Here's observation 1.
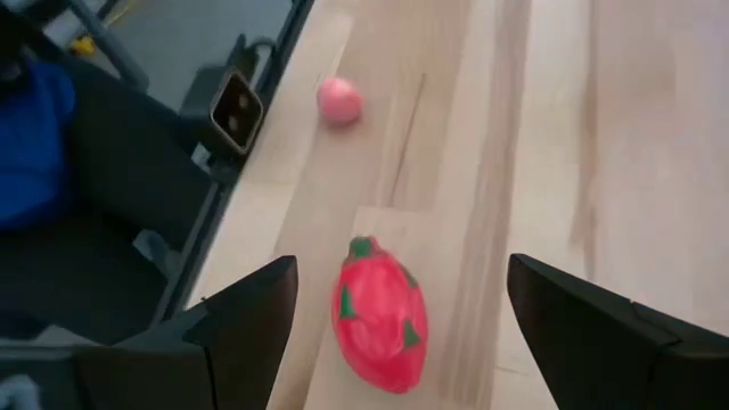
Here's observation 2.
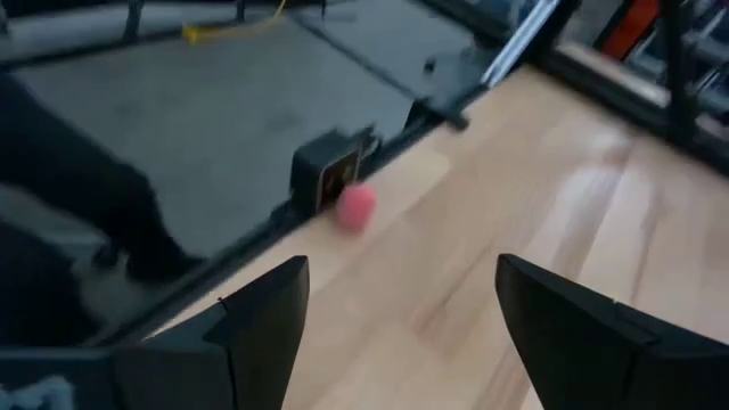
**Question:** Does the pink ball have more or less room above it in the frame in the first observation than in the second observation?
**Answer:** Less

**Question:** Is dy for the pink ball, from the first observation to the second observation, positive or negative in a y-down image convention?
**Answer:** Positive

